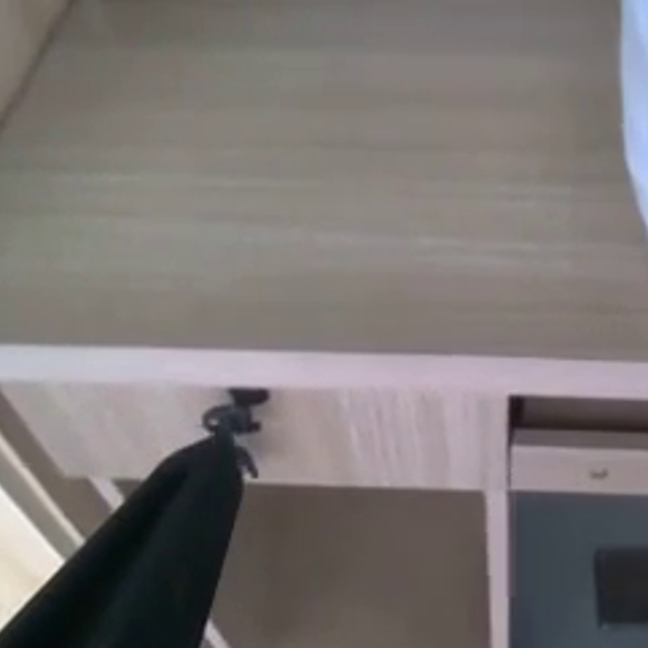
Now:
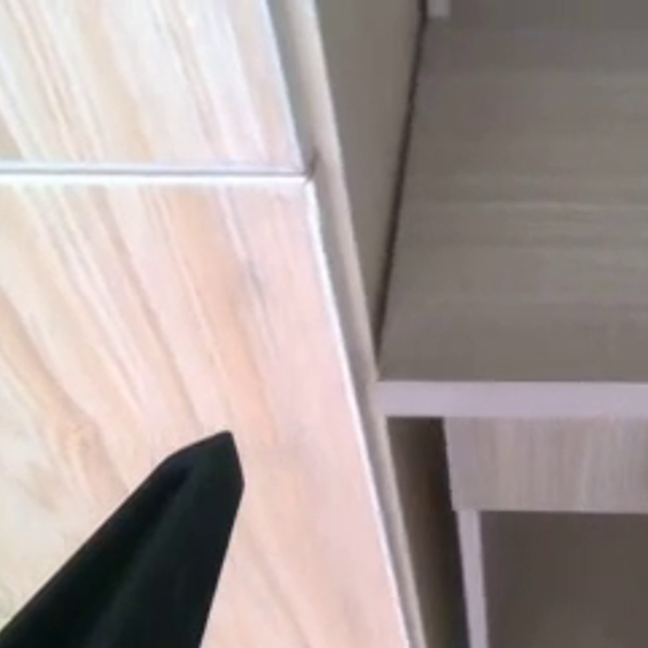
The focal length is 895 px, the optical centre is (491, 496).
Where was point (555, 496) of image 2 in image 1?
[146, 462]
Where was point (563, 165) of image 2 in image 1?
[147, 140]
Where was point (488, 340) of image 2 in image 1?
[1, 304]
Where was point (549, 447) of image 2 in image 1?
[108, 413]
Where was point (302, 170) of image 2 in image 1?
out of view
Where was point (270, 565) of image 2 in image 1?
out of view
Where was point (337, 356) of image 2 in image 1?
out of view
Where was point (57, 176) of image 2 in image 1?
out of view
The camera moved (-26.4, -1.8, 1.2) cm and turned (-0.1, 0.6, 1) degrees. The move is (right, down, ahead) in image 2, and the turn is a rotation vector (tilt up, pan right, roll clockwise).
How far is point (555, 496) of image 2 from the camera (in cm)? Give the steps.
In image 1: (146, 462)
Lens distortion: small
With the camera's turn undone = (146, 462) rotated by (0.1, -0.6, -1) degrees = (135, 466)
Parallax in x = 135 − 555 = -420 px
Pixels from centre = 135 − 491 = -356 px
Depth = (focal length × move right − pixels from centre × move ahead) ÷ parallax = (895 × (-26.4) − (-356) × 1.2) ÷ (-420) = (-23628 − (-427.2)) ÷ (-420) = -23200.8 ÷ (-420) = 55.2 cm
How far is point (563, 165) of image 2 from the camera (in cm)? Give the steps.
In image 1: (147, 140)
Lens distortion: small
With the camera's turn undone = (147, 140) rotated by (0.1, -0.6, -1) degrees = (130, 143)
Parallax in x = 130 − 563 = -433 px
Pixels from centre = 130 − 491 = -361 px
Depth = (focal length × move right − pixels from centre × move ahead) ÷ parallax = (895 × (-26.4) − (-361) × 1.2) ÷ (-433) = (-23628 − (-433.2)) ÷ (-433) = -23194.8 ÷ (-433) = 53.6 cm
